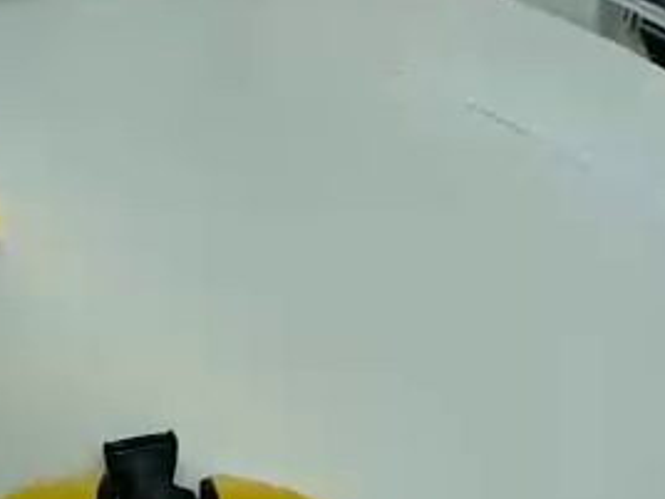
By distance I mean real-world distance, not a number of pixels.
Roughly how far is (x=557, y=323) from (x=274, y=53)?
28.6 centimetres

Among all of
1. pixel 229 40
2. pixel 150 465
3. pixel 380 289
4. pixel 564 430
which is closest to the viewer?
pixel 150 465

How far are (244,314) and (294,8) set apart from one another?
426 millimetres

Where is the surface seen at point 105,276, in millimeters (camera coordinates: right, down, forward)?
(-80, 10, 174)

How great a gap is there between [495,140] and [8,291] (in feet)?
0.923

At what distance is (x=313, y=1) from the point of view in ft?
1.768

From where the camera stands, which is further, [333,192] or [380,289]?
[333,192]

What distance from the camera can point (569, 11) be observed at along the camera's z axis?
6.134ft

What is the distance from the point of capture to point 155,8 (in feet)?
1.510

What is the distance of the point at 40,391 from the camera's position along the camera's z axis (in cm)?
13.3

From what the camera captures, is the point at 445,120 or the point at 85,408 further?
the point at 445,120

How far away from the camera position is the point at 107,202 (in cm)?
20.8

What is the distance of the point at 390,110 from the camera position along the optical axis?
0.323m

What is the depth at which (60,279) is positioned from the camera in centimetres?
16.8

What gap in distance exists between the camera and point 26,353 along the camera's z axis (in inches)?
5.54

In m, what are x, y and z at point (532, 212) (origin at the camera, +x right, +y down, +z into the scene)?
(0.105, -0.018, 0.256)

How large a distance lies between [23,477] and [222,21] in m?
0.425

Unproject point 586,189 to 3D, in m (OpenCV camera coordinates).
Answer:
(0.157, -0.034, 0.290)

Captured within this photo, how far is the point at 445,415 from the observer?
6.13 inches

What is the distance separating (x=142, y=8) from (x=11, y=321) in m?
0.415

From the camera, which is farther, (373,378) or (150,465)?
(373,378)

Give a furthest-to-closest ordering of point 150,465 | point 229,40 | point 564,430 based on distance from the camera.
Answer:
point 229,40, point 564,430, point 150,465

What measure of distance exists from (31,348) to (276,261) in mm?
94
